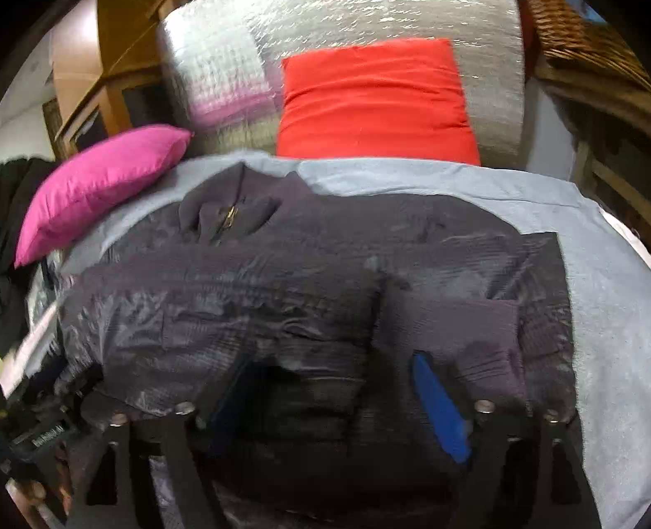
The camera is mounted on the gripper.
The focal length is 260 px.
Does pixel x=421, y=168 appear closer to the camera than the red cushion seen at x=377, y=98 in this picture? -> yes
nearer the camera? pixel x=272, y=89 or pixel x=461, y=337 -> pixel x=461, y=337
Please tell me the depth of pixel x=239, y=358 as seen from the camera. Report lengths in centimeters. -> 8.8 centimetres
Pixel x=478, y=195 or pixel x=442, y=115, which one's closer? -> pixel x=478, y=195
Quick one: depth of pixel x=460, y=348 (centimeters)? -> 9.9 centimetres
